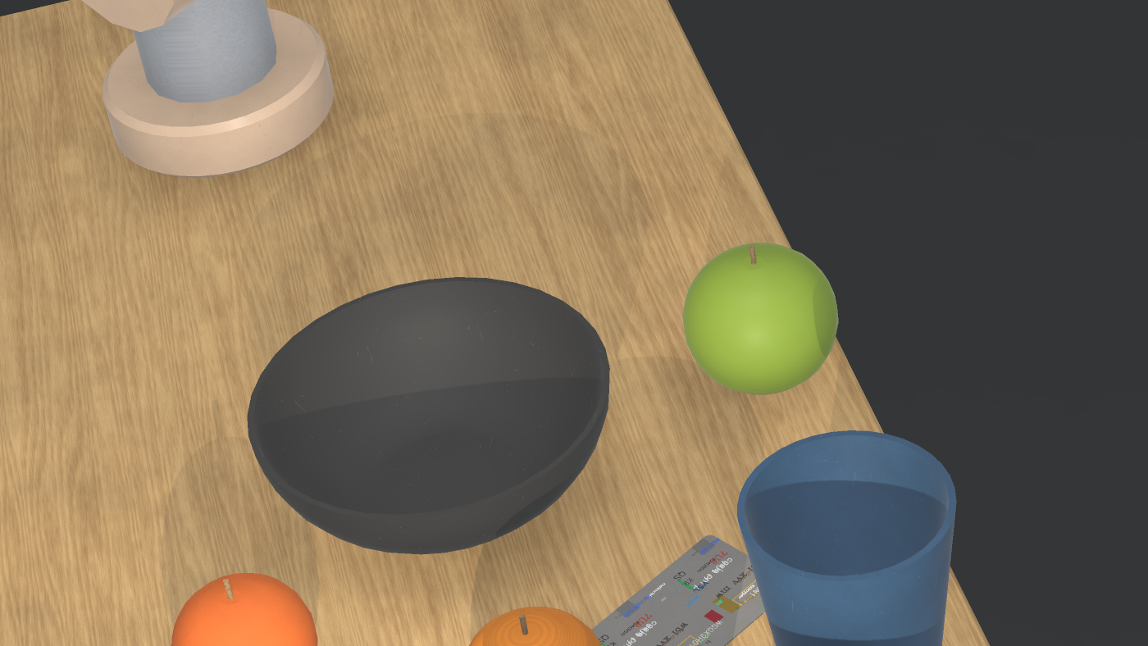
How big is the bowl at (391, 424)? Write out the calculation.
Real size ≈ 16.8 cm
Edge pixels: (254, 452), (608, 381)
Apparent size = √((608 - 254)² + (452 - 381)²) = 361 px
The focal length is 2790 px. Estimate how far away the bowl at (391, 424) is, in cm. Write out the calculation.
Depth = focal length × real size / apparent size = 2790 × 16.8 / 361 = 129.8 cm
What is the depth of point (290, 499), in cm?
126.1
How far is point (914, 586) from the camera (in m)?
1.105
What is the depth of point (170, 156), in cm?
155.0
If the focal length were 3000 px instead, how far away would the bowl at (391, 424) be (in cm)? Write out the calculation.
Depth = focal length × real size / apparent size = 3000 × 16.8 / 361 = 139.6 cm
